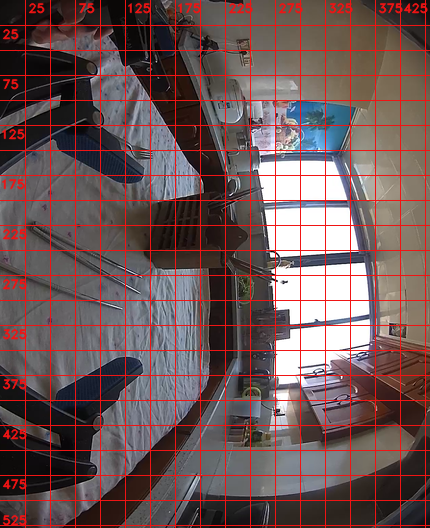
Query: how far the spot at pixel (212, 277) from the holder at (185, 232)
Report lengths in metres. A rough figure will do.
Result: 1.1
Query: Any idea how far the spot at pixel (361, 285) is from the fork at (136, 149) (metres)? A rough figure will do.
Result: 2.4
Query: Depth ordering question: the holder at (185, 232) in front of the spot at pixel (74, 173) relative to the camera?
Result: No
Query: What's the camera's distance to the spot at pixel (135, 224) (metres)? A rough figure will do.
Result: 0.3
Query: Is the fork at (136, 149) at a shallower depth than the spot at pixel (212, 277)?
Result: Yes
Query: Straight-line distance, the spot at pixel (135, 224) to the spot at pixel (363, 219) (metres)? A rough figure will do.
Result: 2.5
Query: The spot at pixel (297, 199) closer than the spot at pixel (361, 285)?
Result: No
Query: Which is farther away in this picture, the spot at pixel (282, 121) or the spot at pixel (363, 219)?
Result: spot at pixel (363, 219)
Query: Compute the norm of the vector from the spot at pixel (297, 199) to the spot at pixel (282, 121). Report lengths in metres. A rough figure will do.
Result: 0.9
